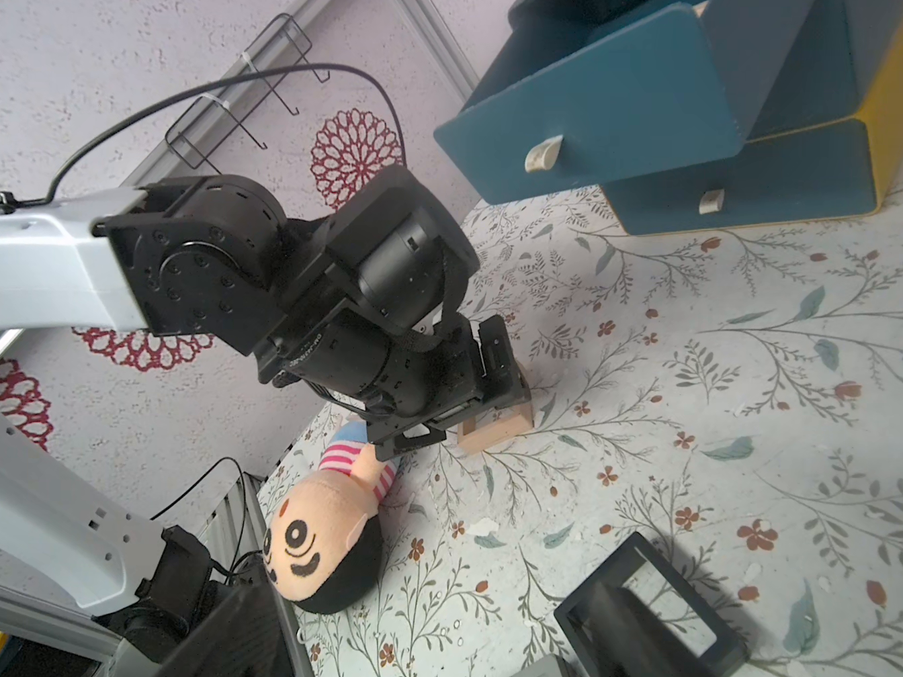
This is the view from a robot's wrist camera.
[request] how much further does the gripper need to advance to be level with the drawer located at (649, 85)
(Unit: meters) Just the number.
[reply] 0.169
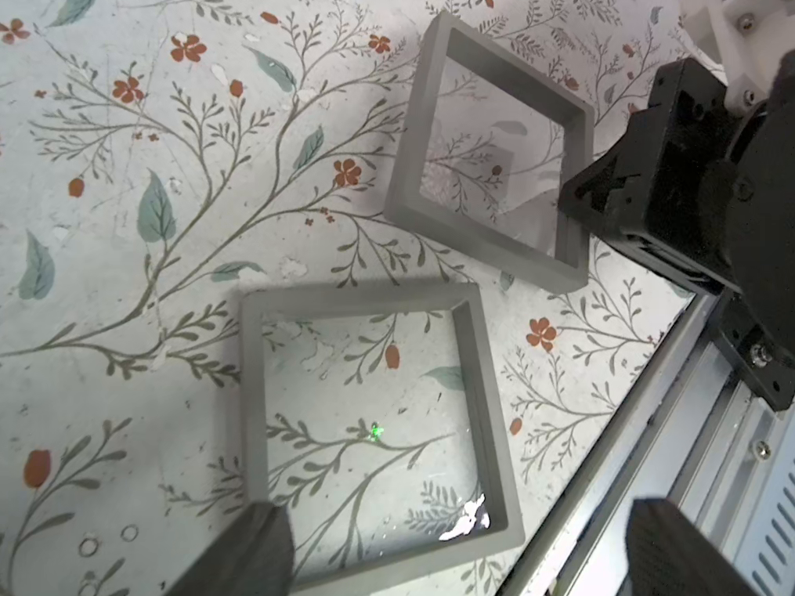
[request] how much further does the gripper need to advance to be level with the grey brooch box located at (334, 588)
(Unit: meters) Just the number.
[reply] 0.051
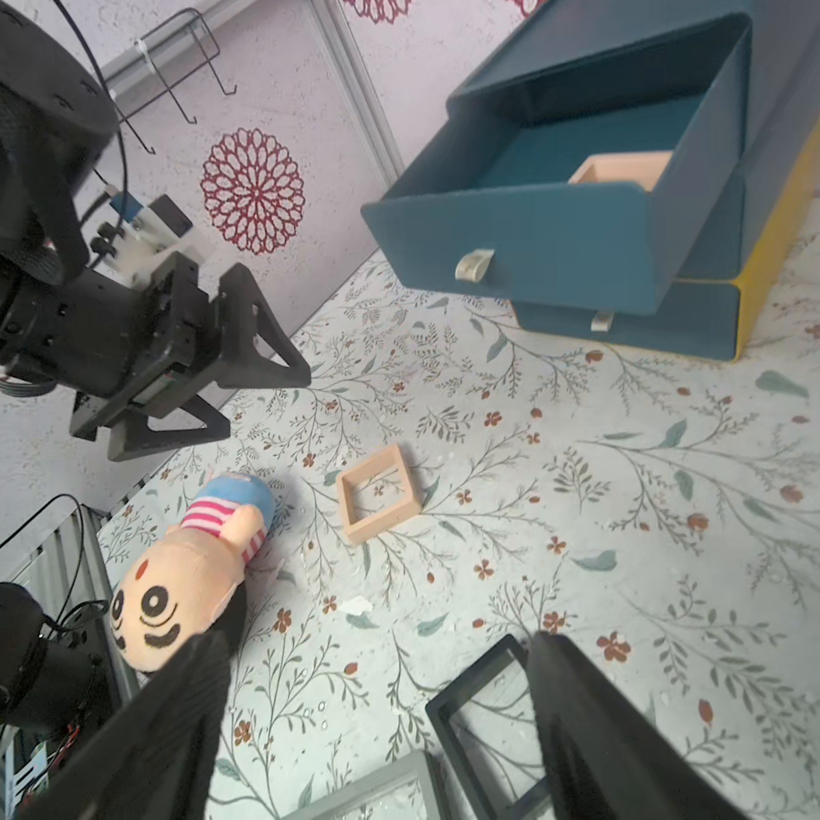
[request] how much further does the gripper need to advance to be level with the drawer located at (589, 246)
(Unit: meters) Just the number.
[reply] 0.164
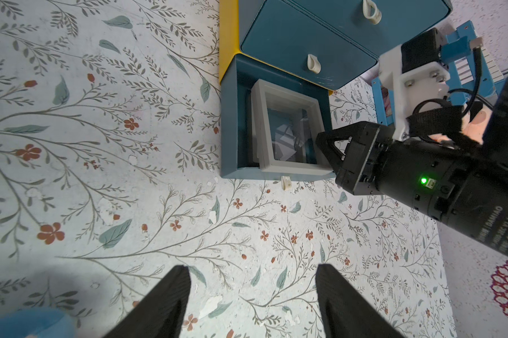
[request] how much further does the gripper need to advance to be level with the drawer located at (284, 35)
(Unit: meters) Just the number.
[reply] 0.194
